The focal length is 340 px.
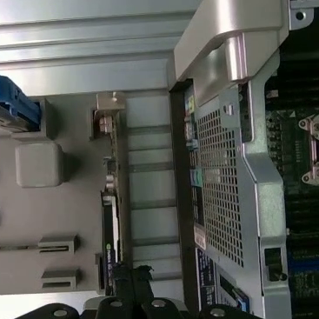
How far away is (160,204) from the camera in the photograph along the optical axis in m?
0.370

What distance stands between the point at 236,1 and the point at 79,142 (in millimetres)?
207

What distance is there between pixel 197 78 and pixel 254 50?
10.5 centimetres

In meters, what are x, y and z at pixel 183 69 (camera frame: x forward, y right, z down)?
(0.292, 0.019, -0.074)

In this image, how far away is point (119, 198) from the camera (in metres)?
0.284

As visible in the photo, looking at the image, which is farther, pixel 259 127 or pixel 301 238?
pixel 301 238

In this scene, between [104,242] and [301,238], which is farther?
[301,238]

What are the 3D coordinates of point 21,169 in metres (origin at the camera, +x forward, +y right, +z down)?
(0.210, -0.088, 0.007)

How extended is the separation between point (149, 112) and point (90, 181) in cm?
9.7

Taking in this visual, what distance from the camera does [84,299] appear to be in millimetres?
355

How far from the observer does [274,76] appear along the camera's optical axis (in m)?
0.358

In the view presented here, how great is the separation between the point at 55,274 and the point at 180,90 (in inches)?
8.83

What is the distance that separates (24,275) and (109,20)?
0.285 metres

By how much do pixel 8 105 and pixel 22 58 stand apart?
16.1 centimetres

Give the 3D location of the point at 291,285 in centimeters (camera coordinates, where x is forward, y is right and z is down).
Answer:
(37.0, 13.6, 13.2)

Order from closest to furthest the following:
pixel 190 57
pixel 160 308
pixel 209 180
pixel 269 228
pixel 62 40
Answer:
1. pixel 160 308
2. pixel 269 228
3. pixel 190 57
4. pixel 209 180
5. pixel 62 40

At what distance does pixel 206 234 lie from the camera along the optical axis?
0.316 metres

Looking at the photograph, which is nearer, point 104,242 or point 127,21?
point 104,242

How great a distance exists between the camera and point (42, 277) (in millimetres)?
327

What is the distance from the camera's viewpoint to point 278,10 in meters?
0.211

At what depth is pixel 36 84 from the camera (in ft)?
1.159

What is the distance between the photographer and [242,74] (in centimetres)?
21.5

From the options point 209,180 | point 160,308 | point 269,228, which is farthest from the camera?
point 209,180
